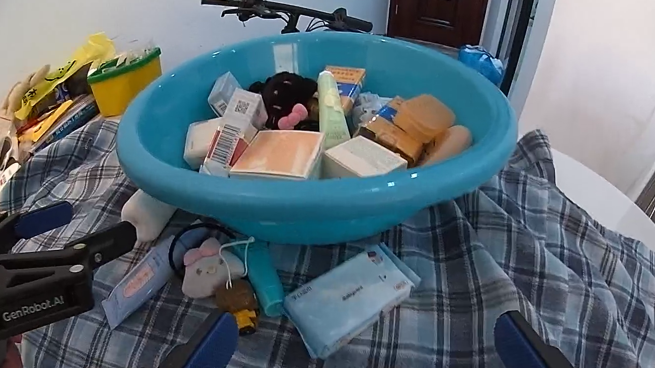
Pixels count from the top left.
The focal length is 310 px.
the tissue pack at [341, 303] breadth: 4 cm.
farther from lens, the yellow-green container or the plush keychain at [206, 271]: The yellow-green container.
distance camera to the tissue pack at [341, 303]: 18 cm.
